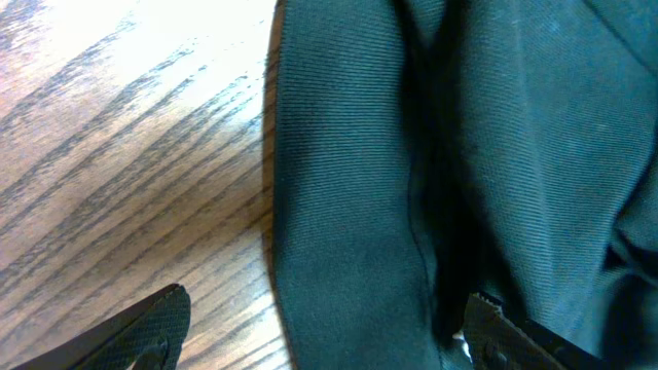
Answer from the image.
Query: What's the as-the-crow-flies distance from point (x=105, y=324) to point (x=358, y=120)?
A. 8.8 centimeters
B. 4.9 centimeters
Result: A
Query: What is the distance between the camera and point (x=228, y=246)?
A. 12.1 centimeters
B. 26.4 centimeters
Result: A
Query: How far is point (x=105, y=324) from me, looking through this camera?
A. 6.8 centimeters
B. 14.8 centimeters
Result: A
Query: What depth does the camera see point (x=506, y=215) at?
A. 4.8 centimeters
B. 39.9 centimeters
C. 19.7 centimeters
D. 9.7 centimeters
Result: D
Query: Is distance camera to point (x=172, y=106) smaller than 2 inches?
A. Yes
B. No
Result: B
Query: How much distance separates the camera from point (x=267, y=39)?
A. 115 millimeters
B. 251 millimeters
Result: A
